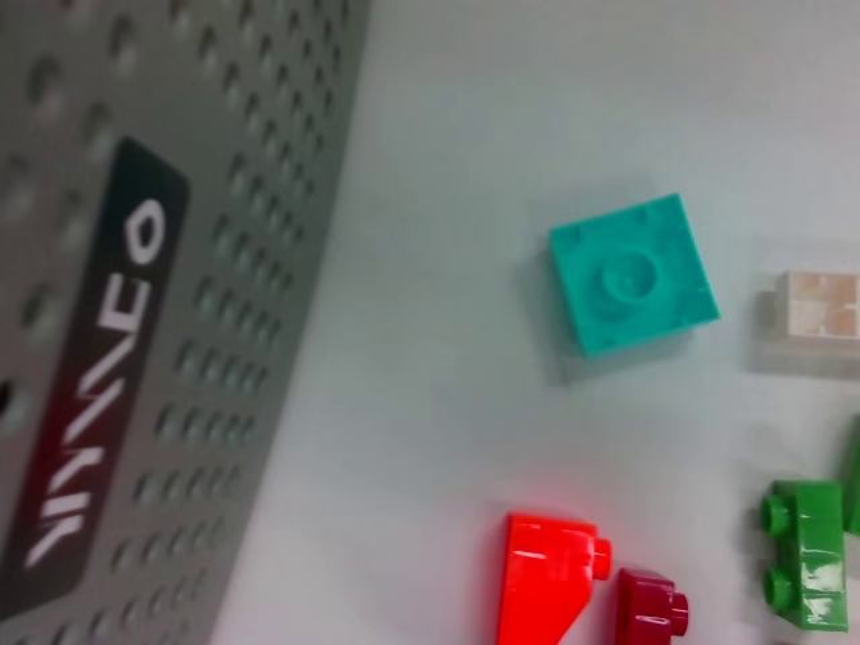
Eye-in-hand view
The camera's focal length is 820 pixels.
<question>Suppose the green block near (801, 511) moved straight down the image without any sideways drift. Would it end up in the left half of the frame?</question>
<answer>no</answer>
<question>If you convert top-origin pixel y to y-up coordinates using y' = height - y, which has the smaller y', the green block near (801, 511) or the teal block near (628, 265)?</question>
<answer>the green block</answer>
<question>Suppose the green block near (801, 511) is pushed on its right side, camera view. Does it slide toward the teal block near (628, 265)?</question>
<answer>yes</answer>
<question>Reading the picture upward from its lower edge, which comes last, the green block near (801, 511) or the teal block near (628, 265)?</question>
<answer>the teal block</answer>
